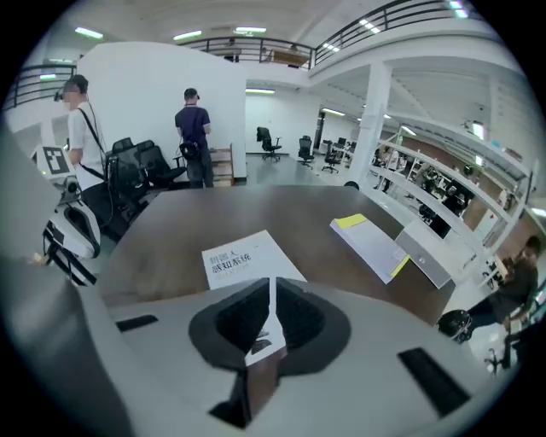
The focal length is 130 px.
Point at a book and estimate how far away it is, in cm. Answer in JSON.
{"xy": [248, 255], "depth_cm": 32.0}
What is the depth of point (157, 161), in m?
1.660
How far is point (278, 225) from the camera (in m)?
0.424
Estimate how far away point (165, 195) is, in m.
0.548
